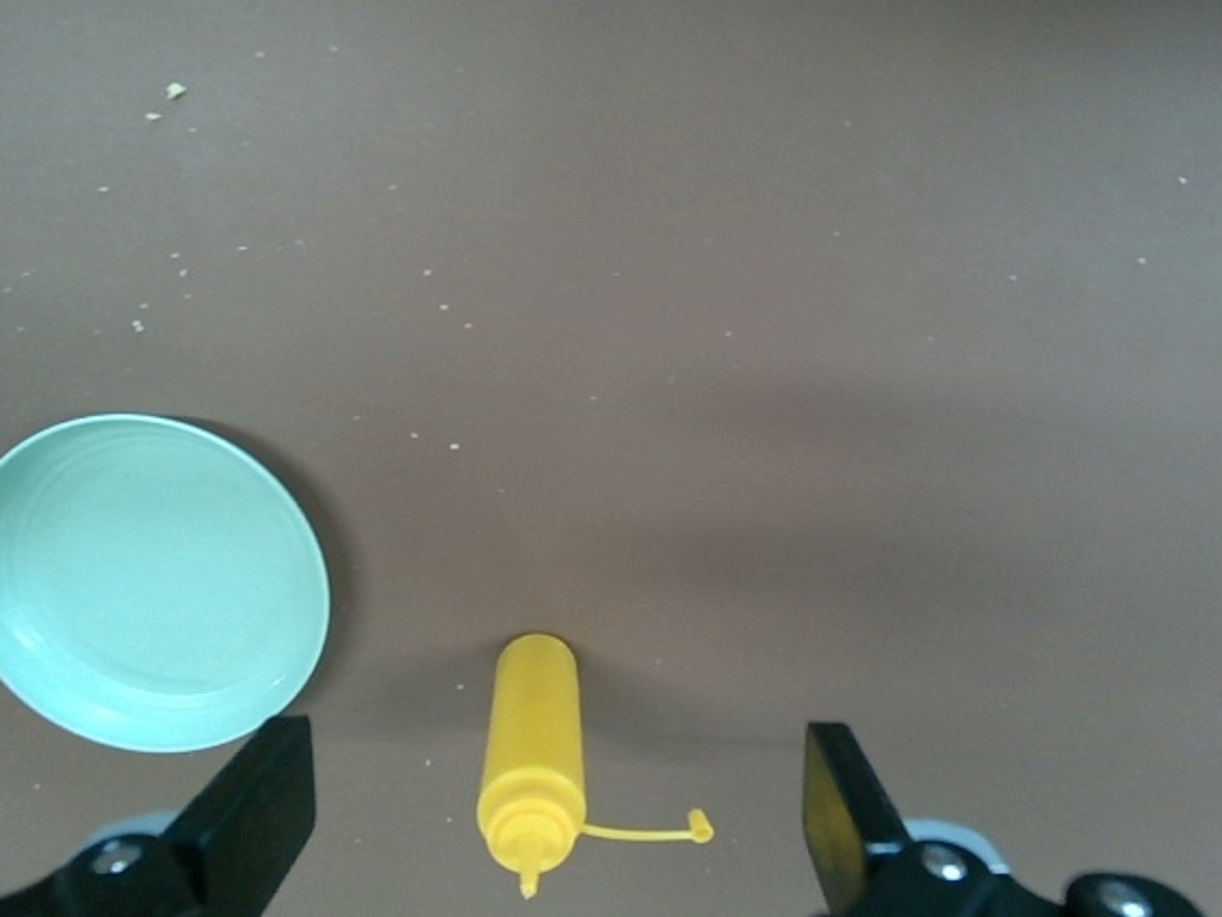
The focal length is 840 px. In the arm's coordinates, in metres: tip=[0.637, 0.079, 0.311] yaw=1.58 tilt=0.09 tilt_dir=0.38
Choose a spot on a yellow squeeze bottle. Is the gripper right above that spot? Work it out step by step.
Yellow squeeze bottle: at (534, 805)
Going straight down, the gripper lands at: (579, 430)
Gap right in the image ≈ -0.021 m
Gap up in the image ≈ -0.136 m
Image right, in the arm's axes = (cos(yaw), sin(yaw)) = (cos(1.58), sin(1.58)) = (-0.009, 1.000)
Image up, in the arm's axes = (-sin(yaw), cos(yaw)) = (-1.000, -0.009)
Move = gap right × image right + gap up × image up = -0.021 × (-0.009, 1.000) + (-0.136) × (-1.000, -0.009) = (0.136, -0.020) m
Target = tip + move = (0.637, 0.079) + (0.136, -0.020) = (0.773, 0.059) m
Distance to move = √(0.136² + (-0.020)²) = 0.137 m
Lined up (within 0.02 m)? 0.137 ≥ 0.02, so no
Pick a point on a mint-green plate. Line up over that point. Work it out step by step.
Mint-green plate: at (144, 582)
Going straight down, the gripper lands at: (579, 430)
Gap right in the image ≈ -0.250 m
Gap up in the image ≈ -0.084 m
Image right, in the arm's axes = (cos(yaw), sin(yaw)) = (cos(1.58), sin(1.58)) = (-0.009, 1.000)
Image up, in the arm's axes = (-sin(yaw), cos(yaw)) = (-1.000, -0.009)
Move = gap right × image right + gap up × image up = -0.250 × (-0.009, 1.000) + (-0.084) × (-1.000, -0.009) = (0.086, -0.249) m
Target = tip + move = (0.637, 0.079) + (0.086, -0.249) = (0.723, -0.170) m
Distance to move = √(0.086² + (-0.249)²) = 0.263 m
Lined up already (within 0.02 m)? 0.263 ≥ 0.02, so no
